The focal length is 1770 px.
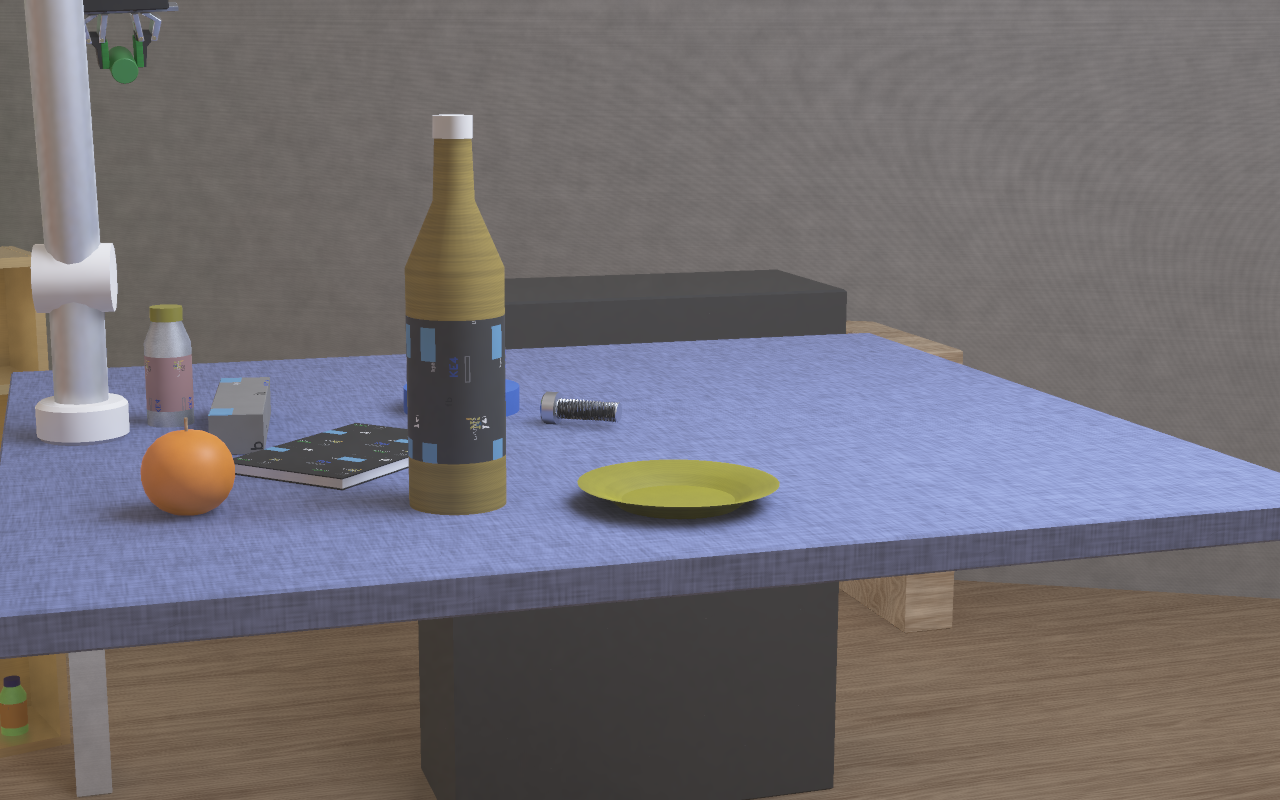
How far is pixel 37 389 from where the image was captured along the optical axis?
1.851 metres

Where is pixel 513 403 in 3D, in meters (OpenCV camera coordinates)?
(-0.124, 0.003, 1.733)

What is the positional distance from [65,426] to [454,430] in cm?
44.3

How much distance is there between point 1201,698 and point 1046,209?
4.082 ft

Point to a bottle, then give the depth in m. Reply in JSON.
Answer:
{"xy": [168, 369], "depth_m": 1.654}

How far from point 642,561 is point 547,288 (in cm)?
178.3

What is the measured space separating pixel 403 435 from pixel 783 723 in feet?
5.507

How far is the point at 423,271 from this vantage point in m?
1.321

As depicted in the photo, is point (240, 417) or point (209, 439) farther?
point (240, 417)

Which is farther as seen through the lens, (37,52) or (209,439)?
(37,52)

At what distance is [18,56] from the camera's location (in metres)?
4.653

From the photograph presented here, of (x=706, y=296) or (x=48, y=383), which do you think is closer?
(x=48, y=383)

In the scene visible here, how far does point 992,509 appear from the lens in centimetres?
137.7

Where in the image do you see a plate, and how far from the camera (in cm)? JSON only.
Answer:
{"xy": [678, 487], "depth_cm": 142.5}

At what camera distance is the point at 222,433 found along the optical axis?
1.546 meters

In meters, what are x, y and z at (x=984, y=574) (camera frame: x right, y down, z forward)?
(0.864, 0.438, 4.430)

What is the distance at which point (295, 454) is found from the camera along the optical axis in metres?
1.509

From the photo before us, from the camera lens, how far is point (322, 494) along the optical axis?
141.3 cm

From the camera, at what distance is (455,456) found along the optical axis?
1342 millimetres
